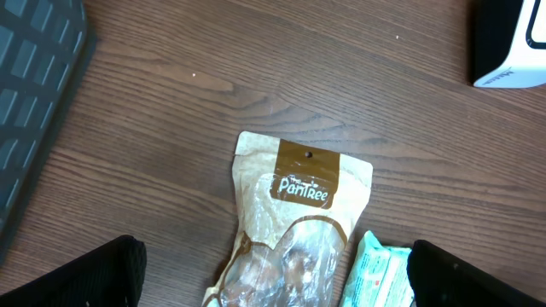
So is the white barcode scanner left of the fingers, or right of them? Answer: right
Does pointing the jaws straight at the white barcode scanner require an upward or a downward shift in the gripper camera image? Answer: up
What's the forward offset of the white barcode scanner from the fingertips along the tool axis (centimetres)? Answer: about 23.8 cm
